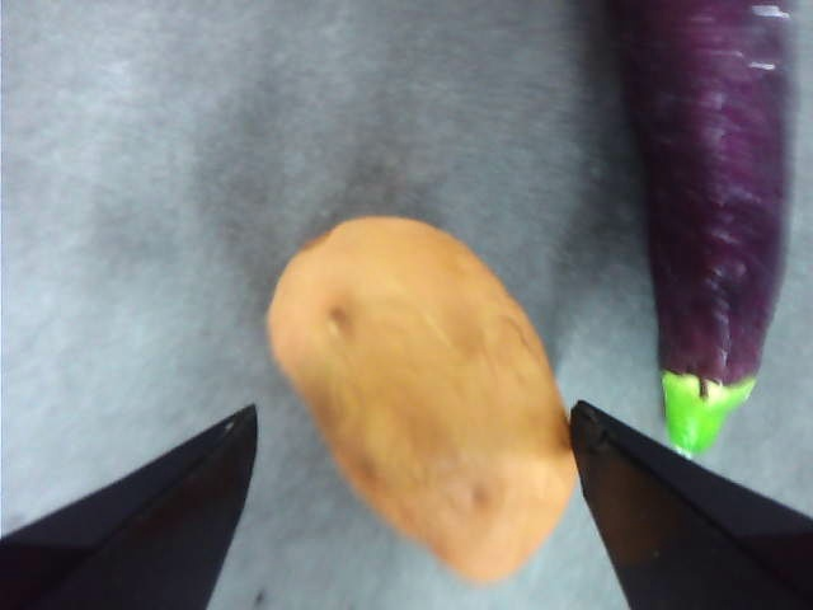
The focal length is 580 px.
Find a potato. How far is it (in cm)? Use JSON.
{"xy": [416, 362], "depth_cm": 12.2}
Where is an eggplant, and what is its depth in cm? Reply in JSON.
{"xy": [706, 69], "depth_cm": 14.2}
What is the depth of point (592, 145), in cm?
17.8
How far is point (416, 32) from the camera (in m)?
0.165
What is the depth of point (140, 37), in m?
0.154
